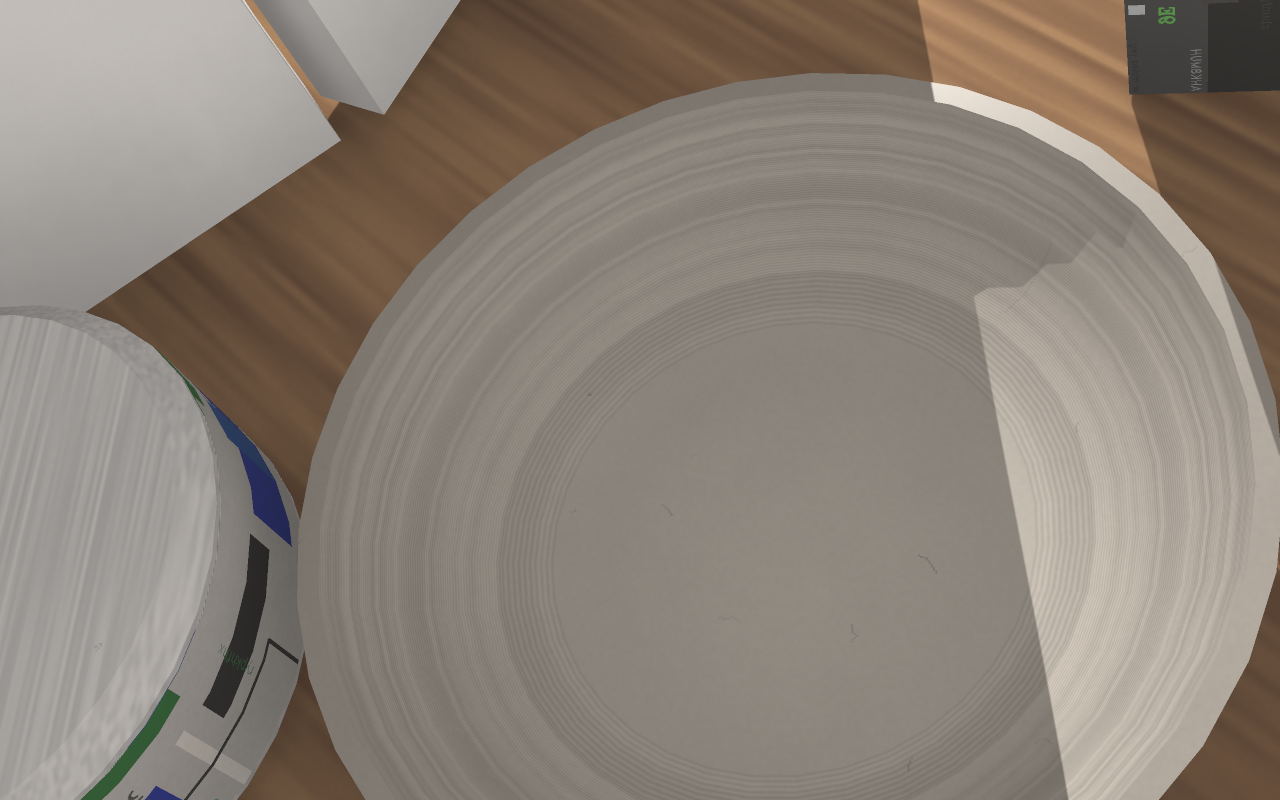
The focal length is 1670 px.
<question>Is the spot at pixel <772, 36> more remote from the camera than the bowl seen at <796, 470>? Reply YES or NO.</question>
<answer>YES</answer>
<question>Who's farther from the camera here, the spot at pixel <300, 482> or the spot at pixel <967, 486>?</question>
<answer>the spot at pixel <300, 482></answer>
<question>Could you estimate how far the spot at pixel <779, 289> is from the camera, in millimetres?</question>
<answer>235 mm</answer>
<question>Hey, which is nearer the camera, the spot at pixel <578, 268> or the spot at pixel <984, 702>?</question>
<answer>the spot at pixel <984, 702></answer>
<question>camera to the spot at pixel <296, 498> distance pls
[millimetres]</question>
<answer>248 mm</answer>
